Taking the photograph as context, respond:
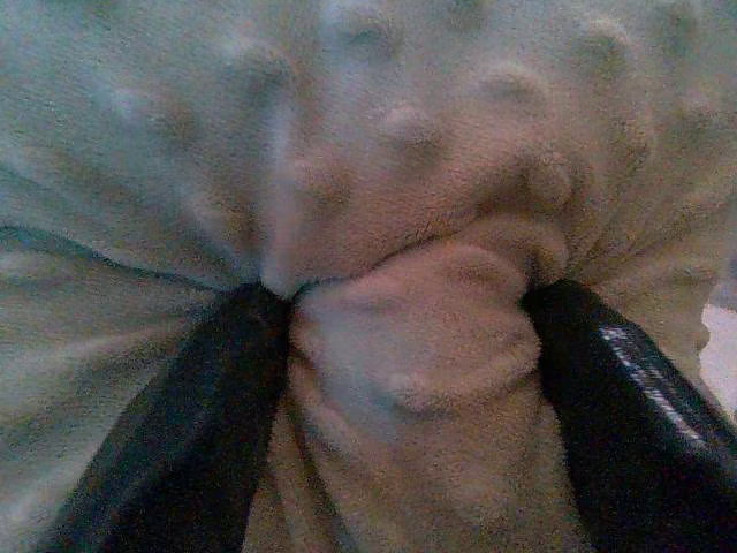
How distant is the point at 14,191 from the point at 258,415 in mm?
53

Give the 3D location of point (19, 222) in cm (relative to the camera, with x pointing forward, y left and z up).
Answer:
(7.8, 5.9, 0.8)

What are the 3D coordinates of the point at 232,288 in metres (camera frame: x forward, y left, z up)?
(0.089, 0.026, -0.003)

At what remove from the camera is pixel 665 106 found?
3.17 inches

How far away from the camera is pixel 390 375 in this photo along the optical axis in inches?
2.86

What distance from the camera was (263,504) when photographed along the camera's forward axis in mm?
83

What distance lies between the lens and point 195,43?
0.07m

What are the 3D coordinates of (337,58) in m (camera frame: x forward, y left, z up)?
(0.068, 0.005, 0.031)

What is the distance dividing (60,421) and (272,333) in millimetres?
40

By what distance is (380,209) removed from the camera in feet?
0.24

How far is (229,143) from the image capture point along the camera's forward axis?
71mm

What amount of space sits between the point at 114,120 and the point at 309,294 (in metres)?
0.04

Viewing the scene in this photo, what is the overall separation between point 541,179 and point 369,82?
3.1 centimetres

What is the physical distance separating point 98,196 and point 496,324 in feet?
0.23

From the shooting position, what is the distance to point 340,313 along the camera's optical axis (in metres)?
0.08

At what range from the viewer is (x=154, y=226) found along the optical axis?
0.08 m

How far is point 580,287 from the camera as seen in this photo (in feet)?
0.29
